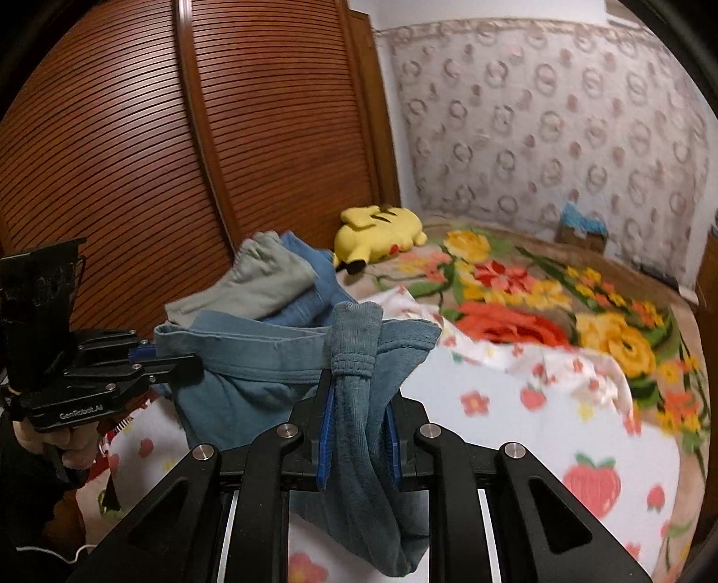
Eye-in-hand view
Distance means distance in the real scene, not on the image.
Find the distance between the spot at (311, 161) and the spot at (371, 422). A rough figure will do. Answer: 110 centimetres
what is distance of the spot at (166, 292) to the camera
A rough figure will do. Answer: 73 centimetres
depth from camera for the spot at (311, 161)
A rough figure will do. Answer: 103 centimetres
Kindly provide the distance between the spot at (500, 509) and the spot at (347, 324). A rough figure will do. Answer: 9 centimetres
